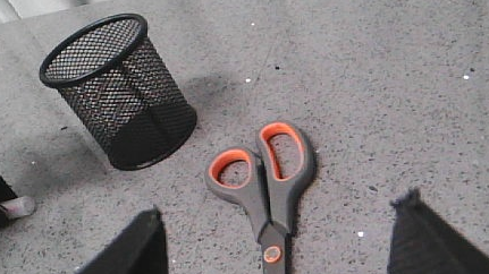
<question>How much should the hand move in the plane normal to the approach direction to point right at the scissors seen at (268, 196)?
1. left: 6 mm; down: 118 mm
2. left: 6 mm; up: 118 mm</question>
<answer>1.</answer>
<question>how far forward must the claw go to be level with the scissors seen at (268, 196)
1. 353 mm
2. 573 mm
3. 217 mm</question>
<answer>3.</answer>
